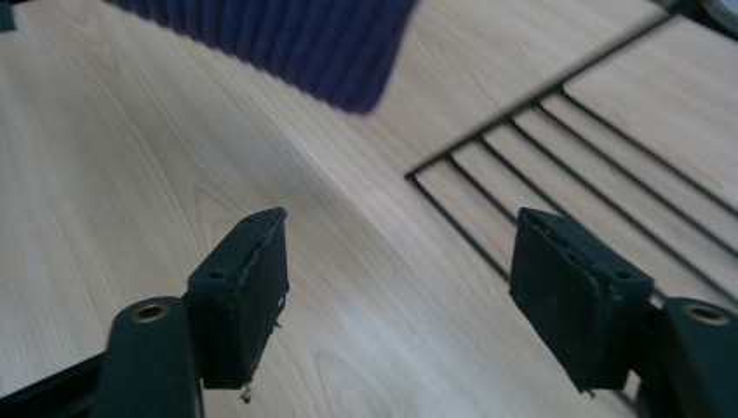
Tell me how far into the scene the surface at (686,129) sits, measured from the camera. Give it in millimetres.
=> 285 millimetres
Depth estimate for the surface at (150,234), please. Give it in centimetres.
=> 22.1 centimetres
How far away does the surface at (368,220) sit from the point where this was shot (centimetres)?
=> 23.1 centimetres
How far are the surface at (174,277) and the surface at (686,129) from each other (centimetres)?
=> 36.9 centimetres
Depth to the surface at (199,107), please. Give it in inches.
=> 11.0 inches
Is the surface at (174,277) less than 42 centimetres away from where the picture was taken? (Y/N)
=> Y
